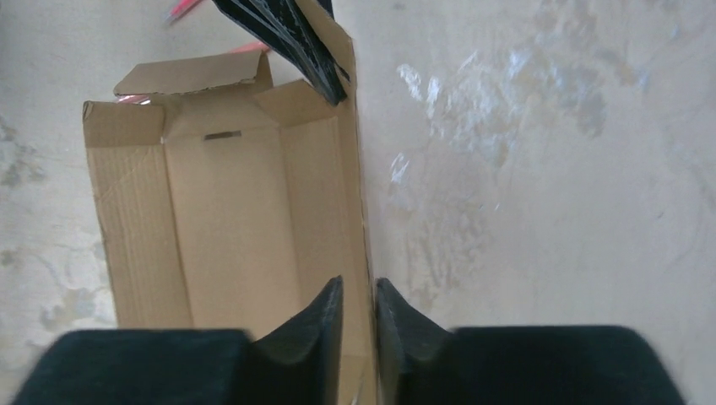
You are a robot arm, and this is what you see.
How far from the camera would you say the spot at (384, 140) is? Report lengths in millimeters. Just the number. 301
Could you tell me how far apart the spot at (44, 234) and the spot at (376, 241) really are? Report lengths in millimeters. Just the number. 280
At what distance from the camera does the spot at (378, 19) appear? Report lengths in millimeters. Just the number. 309
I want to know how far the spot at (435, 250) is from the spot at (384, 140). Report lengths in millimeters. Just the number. 98
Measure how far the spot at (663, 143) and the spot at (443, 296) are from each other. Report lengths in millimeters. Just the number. 218
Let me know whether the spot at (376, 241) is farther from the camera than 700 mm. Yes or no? No.
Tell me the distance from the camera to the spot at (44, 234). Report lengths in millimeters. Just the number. 305
